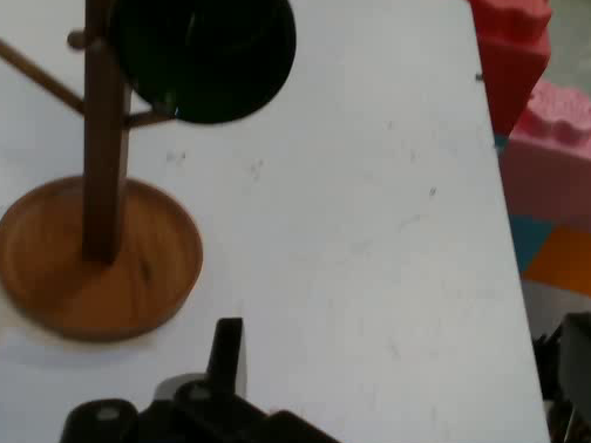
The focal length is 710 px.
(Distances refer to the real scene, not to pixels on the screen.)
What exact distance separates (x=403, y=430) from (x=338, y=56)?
451 mm

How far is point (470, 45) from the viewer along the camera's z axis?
2.840 ft

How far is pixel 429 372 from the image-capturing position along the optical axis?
51.3 centimetres

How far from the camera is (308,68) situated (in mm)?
762

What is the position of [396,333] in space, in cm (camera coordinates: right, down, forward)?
(7.5, 8.3, 53.1)

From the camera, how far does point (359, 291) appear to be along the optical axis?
1.815 feet

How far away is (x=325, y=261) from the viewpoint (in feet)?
1.863

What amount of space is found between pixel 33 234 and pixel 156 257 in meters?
0.091

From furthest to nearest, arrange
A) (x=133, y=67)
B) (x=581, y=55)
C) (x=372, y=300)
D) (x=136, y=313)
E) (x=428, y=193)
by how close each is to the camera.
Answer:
(x=581, y=55)
(x=428, y=193)
(x=372, y=300)
(x=136, y=313)
(x=133, y=67)

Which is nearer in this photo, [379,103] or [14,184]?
[14,184]

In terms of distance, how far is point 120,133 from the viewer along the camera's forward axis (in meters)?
0.420

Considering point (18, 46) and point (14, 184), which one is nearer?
point (14, 184)

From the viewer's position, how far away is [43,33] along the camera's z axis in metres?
0.714

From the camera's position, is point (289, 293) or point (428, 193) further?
point (428, 193)

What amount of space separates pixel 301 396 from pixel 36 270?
0.673 feet

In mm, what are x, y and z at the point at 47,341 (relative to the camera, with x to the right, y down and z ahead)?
(-164, 80, 468)

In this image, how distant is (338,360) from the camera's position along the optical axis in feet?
1.652

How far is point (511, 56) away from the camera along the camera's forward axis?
109.4cm

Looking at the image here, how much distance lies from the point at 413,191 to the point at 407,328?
159 millimetres

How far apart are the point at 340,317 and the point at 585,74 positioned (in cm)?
184.3

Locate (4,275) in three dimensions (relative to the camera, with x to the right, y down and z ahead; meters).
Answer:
(-0.201, 0.038, 0.487)

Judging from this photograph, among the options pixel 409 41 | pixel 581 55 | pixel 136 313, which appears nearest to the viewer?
pixel 136 313

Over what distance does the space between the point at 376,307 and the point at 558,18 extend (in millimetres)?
2071
